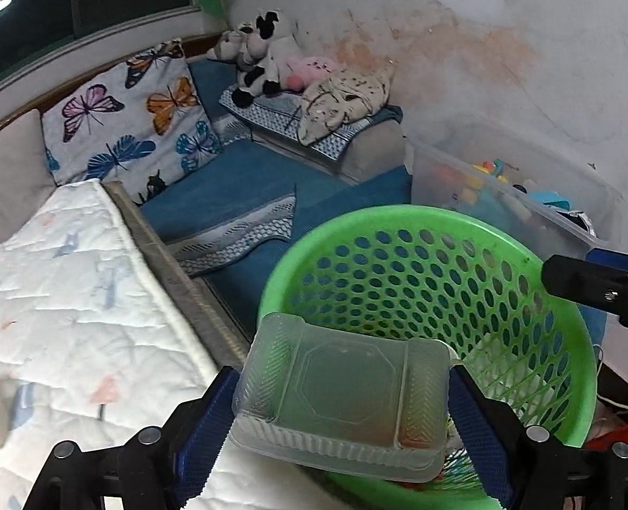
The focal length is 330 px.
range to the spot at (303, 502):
5.2 inches
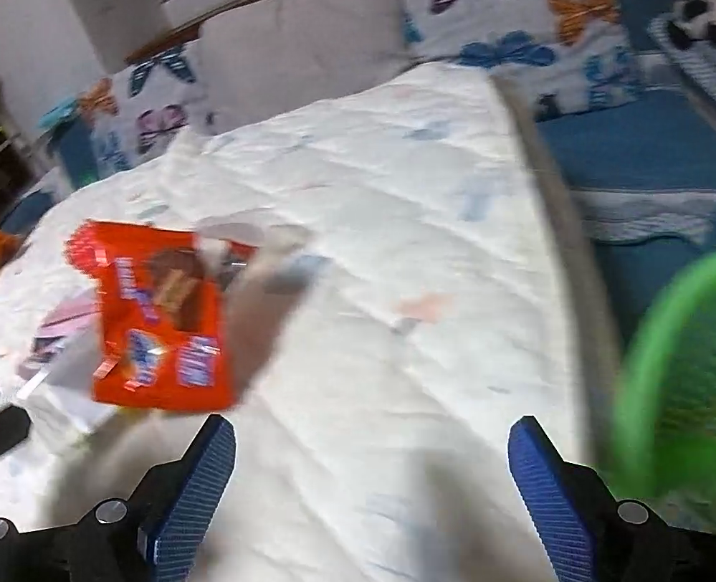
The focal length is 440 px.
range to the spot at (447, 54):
37.1 inches
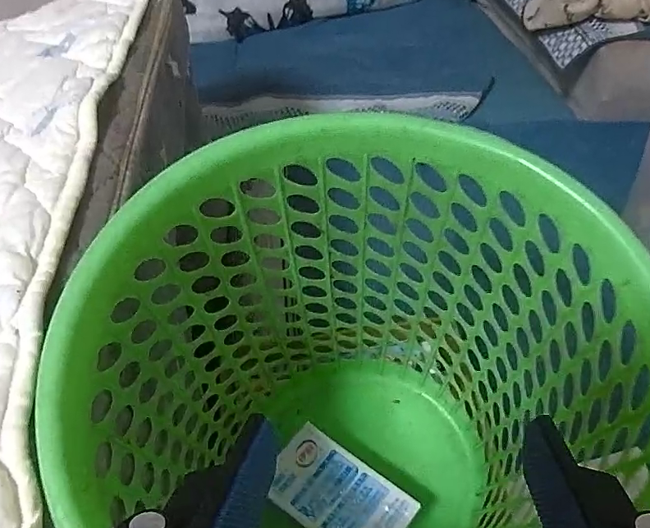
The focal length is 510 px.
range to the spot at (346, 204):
11.3 inches
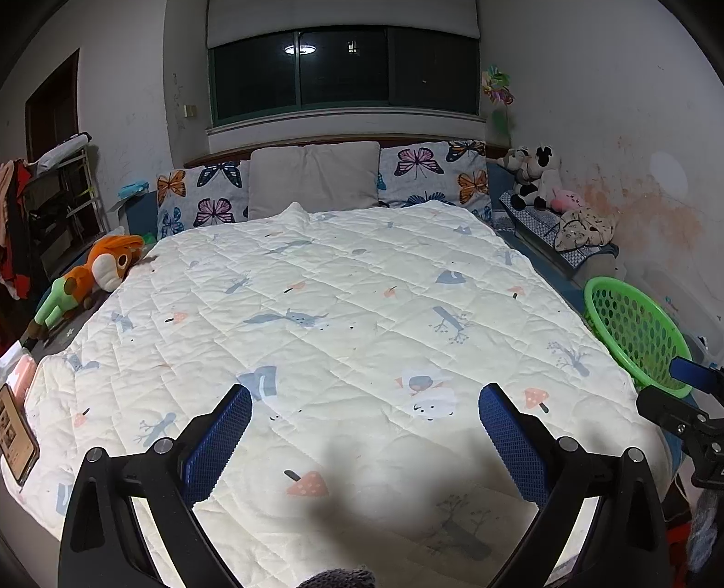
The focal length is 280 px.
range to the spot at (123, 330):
12.3 inches
